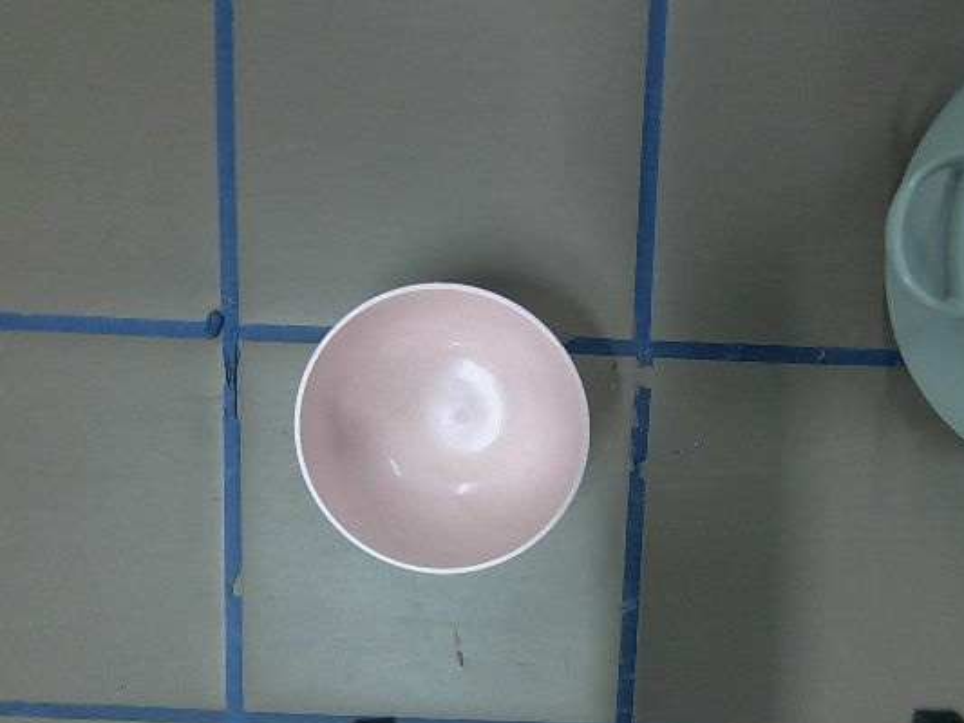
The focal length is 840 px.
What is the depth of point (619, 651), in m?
0.512
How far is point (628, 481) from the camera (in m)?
0.498
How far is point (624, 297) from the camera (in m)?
0.483
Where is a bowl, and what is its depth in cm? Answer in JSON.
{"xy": [444, 420], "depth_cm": 48.7}
